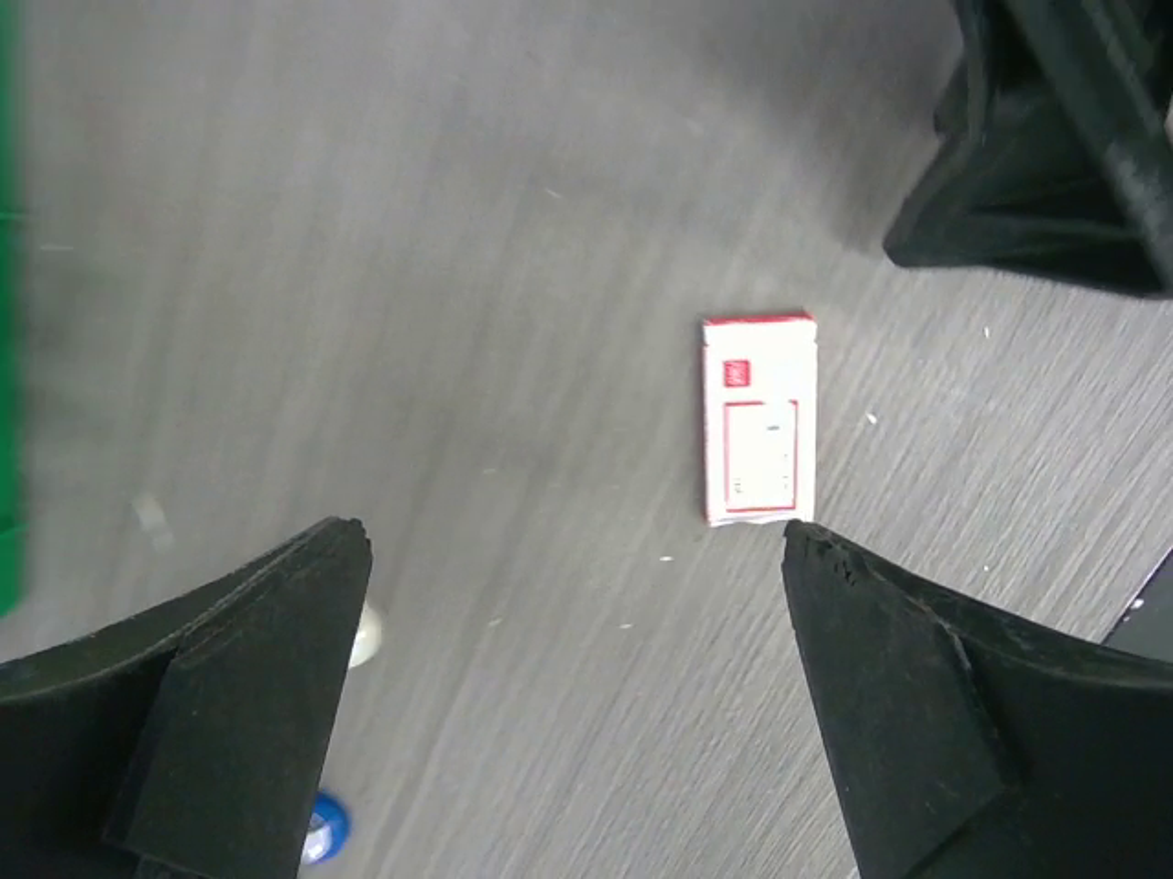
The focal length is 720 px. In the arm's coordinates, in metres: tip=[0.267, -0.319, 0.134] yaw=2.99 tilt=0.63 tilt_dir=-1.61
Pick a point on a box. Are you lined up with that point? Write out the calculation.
Box: pixel (759, 358)
Where the gripper would land if it went straight down: (603, 408)
Error right in the image ~ 0.056 m
Error up in the image ~ 0.021 m
Image right, in the arm's axes = (cos(yaw), sin(yaw)) = (cos(2.99), sin(2.99)) = (-0.989, 0.151)
Image up, in the arm's axes = (-sin(yaw), cos(yaw)) = (-0.151, -0.989)
Move = error right * image right + error up * image up = 0.056 * (-0.989, 0.151) + 0.021 * (-0.151, -0.989) = (-0.059, -0.012) m
Target = tip + move = (0.267, -0.319) + (-0.059, -0.012) = (0.208, -0.331) m
Length of the move = sqrt((-0.059)**2 + (-0.012)**2) = 0.060 m
Lined up (within 0.02 m)? 0.060 >= 0.02, so no
